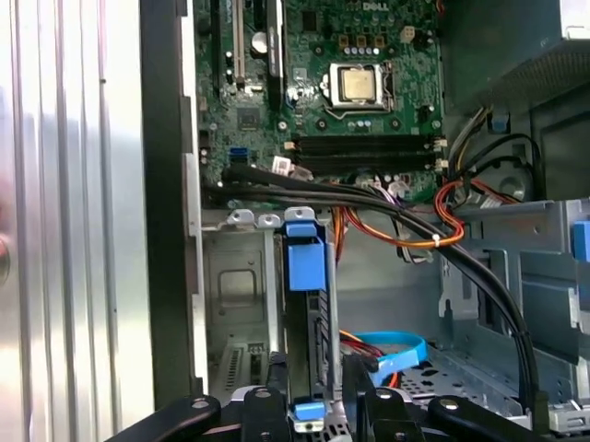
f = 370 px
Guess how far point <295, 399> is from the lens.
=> ~8.3 inches
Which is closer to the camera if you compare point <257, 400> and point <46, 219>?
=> Point <257, 400>
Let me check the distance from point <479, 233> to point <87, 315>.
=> ~14.6 inches
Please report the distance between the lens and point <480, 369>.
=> ~12.3 inches
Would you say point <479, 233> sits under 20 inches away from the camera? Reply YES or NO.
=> YES
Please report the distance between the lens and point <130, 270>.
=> ~13.8 inches
